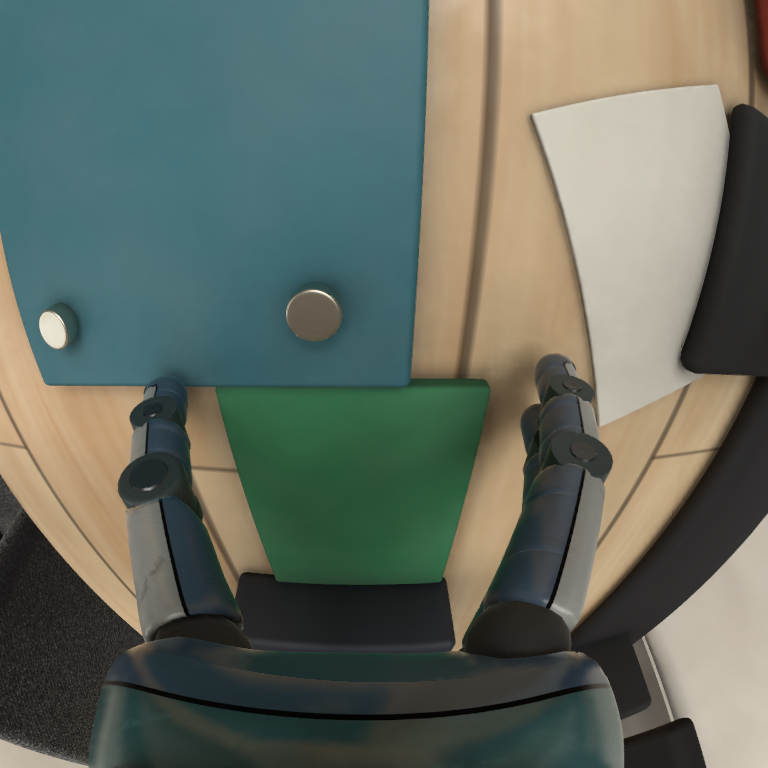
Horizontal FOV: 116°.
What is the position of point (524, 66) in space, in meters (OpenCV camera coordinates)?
(0.042, -0.095, 0.080)

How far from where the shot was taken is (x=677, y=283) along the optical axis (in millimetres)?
114

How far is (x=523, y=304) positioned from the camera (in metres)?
0.12

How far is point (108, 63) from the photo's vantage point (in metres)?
0.06

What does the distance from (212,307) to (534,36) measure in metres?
0.13

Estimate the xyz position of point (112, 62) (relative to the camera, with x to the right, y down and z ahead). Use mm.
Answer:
(-81, -95, 62)

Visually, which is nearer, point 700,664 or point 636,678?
point 636,678

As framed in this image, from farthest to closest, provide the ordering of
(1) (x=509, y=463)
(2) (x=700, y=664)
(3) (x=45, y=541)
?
1. (3) (x=45, y=541)
2. (2) (x=700, y=664)
3. (1) (x=509, y=463)

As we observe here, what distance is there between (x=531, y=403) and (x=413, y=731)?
13.5 cm

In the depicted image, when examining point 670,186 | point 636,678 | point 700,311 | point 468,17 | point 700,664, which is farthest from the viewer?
point 700,664

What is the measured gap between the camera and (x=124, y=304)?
105mm

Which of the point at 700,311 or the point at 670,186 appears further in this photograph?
the point at 700,311

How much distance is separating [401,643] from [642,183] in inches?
9.29

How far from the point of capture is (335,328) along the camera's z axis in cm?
10.6

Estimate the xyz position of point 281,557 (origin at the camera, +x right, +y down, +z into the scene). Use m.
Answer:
(-0.055, 0.093, 0.185)

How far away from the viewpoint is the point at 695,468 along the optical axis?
180 mm

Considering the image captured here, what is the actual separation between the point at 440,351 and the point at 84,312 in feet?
0.43

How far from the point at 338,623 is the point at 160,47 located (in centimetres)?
26.0

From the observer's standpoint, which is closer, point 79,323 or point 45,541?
point 79,323

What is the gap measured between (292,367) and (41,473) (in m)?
0.20

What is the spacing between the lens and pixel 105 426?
145 millimetres

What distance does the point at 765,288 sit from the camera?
0.331ft

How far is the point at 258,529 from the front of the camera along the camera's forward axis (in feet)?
0.56
